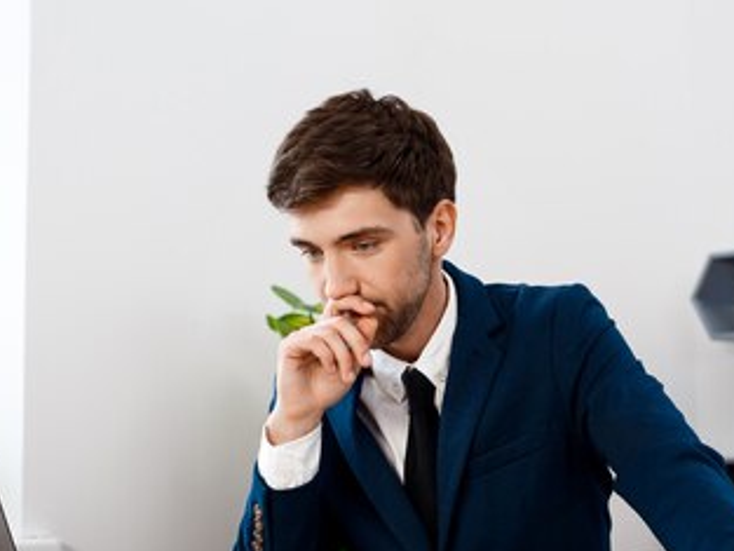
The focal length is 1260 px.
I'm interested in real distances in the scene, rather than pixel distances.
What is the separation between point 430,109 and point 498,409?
155 cm

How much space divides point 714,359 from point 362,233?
153 centimetres

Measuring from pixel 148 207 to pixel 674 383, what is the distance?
1.34 m

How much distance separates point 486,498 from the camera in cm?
170

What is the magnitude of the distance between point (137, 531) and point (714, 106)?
65.5 inches

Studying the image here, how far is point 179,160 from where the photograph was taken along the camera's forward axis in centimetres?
254

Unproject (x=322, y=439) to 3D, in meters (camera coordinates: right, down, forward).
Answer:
(-0.06, 0.22, 1.71)

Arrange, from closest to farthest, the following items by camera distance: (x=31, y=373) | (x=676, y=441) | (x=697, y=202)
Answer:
(x=676, y=441)
(x=31, y=373)
(x=697, y=202)

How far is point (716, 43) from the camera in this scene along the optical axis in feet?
9.92

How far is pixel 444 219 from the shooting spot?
1884 millimetres

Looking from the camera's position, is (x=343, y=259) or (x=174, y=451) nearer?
(x=343, y=259)

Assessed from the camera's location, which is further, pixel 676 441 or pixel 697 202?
pixel 697 202

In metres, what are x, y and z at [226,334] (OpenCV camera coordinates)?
(-0.29, 0.12, 2.57)

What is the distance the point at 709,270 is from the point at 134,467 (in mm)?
1373

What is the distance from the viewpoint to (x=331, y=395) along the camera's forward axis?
1621 millimetres

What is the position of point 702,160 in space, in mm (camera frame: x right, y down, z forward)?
(795, -272, 3016)

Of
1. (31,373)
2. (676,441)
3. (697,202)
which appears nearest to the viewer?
(676,441)

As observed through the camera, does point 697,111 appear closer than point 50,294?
No

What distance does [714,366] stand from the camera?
2.98 m

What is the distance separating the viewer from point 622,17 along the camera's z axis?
3.14 metres

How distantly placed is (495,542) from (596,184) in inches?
62.2

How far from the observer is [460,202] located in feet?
10.4

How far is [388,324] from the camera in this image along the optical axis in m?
1.73
